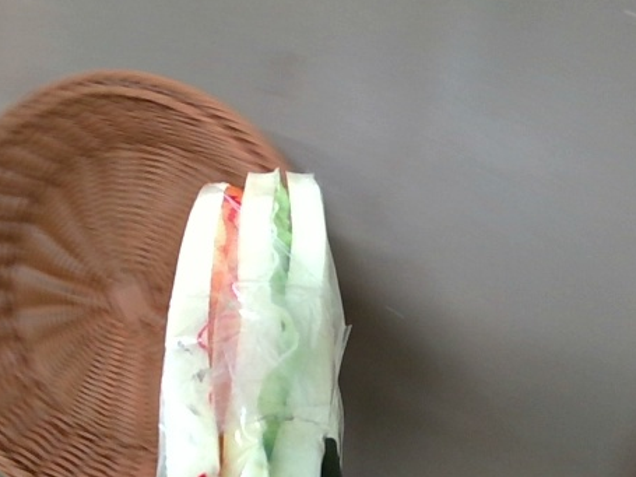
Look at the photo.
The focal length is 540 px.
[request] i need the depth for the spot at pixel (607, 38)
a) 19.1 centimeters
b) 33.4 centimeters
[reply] b) 33.4 centimeters
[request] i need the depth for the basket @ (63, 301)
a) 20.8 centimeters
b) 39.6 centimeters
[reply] b) 39.6 centimeters
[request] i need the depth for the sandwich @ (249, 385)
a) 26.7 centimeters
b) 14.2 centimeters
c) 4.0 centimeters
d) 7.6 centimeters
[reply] b) 14.2 centimeters
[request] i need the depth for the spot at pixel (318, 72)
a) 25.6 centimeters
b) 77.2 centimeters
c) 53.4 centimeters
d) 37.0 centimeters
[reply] d) 37.0 centimeters
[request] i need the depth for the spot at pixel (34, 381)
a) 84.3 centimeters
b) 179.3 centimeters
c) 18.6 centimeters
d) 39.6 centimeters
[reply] d) 39.6 centimeters
